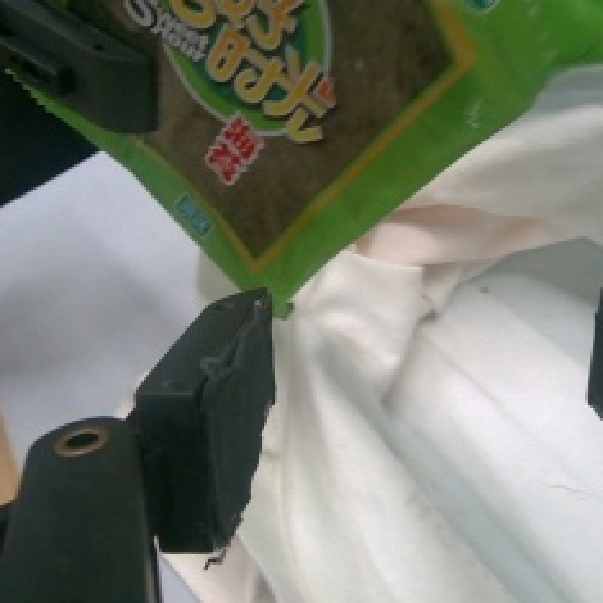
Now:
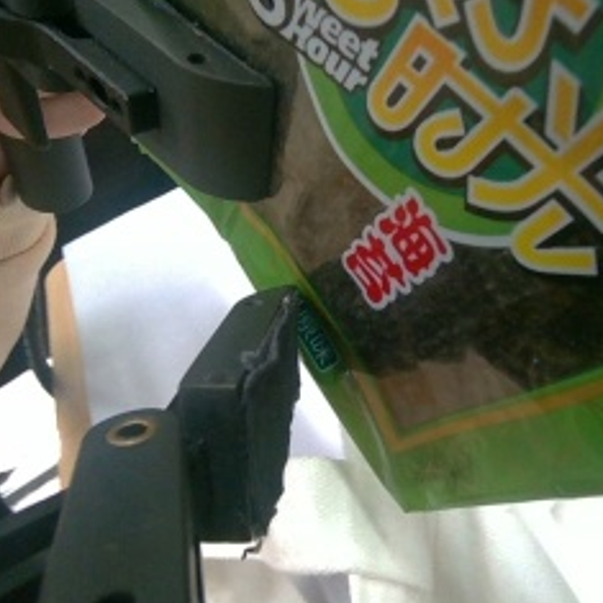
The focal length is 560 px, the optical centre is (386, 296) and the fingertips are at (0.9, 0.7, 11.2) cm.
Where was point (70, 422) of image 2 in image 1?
out of view
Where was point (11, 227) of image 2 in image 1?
out of view
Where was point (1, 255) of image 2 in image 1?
out of view
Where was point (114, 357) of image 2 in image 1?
[7, 334]
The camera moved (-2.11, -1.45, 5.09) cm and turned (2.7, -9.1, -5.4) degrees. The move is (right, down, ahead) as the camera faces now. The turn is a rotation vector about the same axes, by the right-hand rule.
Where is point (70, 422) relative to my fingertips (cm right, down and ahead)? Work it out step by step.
In image 1: out of view, so can't triangulate
Depth ~ 29.3 cm
Right of the camera ~ -16.7 cm
Down from the camera ~ 6.6 cm
From the fingertips = (right, down, depth) - fingertips = (-16.7, 6.6, 29.3) - (0.9, 0.7, 11.2) = (-17.6, 5.9, 18.1) cm
Between the fingers? no
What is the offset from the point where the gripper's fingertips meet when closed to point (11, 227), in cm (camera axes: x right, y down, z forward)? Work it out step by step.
In image 1: out of view, so can't triangulate
Depth ~ 21.9 cm
Right of the camera ~ -14.8 cm
Down from the camera ~ -2.8 cm
From the fingertips = (right, down, depth) - fingertips = (-14.8, -2.8, 21.9) - (0.9, 0.7, 11.2) = (-15.7, -3.5, 10.7) cm
Between the fingers? no
